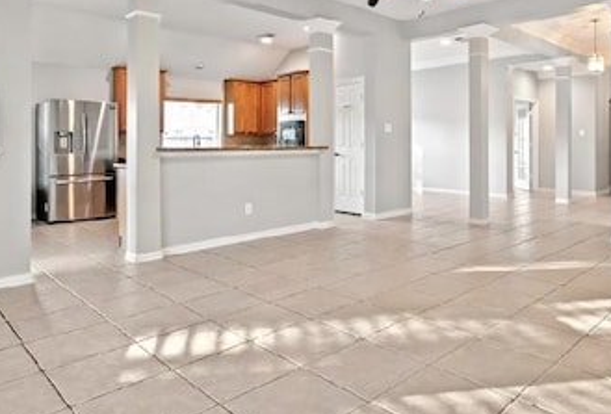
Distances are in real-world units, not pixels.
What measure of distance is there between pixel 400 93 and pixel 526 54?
3.42 metres

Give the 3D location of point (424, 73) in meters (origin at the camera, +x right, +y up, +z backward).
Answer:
(2.59, 2.90, -10.01)

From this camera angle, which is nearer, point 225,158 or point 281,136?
point 225,158

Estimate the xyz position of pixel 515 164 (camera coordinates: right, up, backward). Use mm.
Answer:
(4638, 951, -10195)

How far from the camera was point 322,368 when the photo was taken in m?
2.49

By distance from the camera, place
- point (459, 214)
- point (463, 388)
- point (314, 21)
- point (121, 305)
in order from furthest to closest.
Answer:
point (459, 214), point (314, 21), point (121, 305), point (463, 388)

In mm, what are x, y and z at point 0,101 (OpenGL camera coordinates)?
(-2204, 812, -3843)

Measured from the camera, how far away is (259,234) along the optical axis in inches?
224

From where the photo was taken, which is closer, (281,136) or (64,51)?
(64,51)

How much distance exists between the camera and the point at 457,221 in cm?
645

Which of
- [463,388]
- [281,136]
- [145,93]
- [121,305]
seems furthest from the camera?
[281,136]

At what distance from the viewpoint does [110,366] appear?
2639mm

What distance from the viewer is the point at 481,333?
2791mm

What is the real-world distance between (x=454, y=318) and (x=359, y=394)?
1075 millimetres

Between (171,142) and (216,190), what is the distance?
4037 mm

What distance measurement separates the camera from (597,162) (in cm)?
912

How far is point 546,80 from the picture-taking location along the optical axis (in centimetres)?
1009

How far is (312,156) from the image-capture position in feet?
20.3

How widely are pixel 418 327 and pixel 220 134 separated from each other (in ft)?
23.8

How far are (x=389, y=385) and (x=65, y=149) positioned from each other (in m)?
6.44

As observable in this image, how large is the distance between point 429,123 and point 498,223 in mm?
4311

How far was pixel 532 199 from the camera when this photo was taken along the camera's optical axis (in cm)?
869

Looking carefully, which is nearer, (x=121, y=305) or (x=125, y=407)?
(x=125, y=407)
